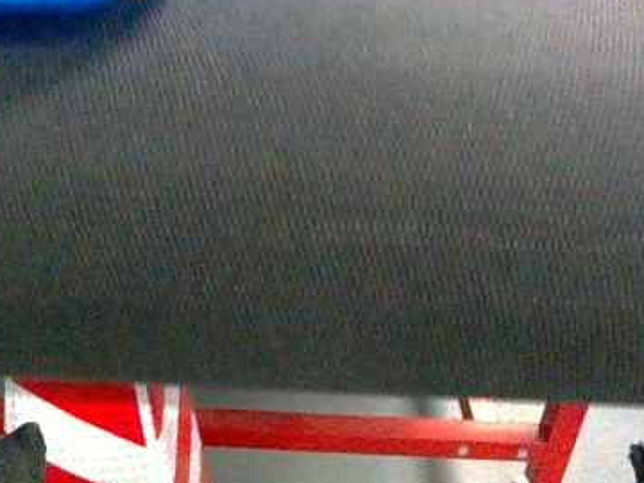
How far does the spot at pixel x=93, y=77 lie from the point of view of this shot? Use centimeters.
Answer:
15.4 cm or so.
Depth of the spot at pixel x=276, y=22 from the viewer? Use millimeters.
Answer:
179 mm from the camera.
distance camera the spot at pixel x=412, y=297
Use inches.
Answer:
Looks like 5.7 in.
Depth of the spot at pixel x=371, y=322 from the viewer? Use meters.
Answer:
0.147 m, roughly.
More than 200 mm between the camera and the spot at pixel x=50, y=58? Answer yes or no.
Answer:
no
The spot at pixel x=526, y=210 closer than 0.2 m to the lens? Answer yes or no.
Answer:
yes
